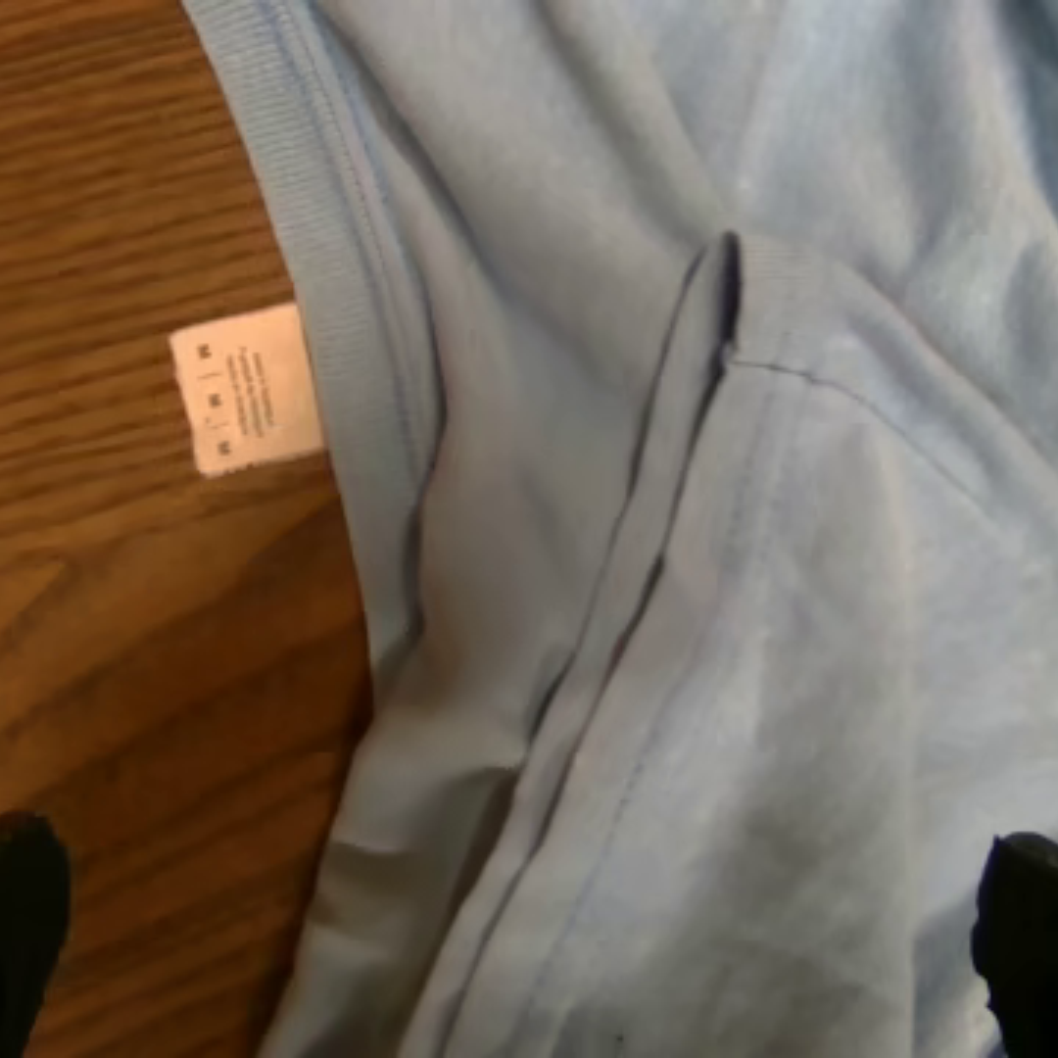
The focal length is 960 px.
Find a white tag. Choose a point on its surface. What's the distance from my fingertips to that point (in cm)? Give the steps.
Where the fingertips would meet: at (522, 869), depth ≈ 9.5 cm
White tag: at (245, 377), depth ≈ 16.6 cm
Forward = object depth - fingertip depth = 16.6 - 9.5 = 7.1 cm
Right of the fingertips ≈ -4.9 cm
Down from the fingertips ≈ -6.0 cm
Straight-line distance = sqrt(forward^2 + right^2 + down^2) = sqrt(7.1^2 + (-4.9)^2 + (-6.0)^2) = 10.5 cm
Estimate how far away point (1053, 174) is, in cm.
16.8
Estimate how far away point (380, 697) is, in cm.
16.5
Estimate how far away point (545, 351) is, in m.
0.167
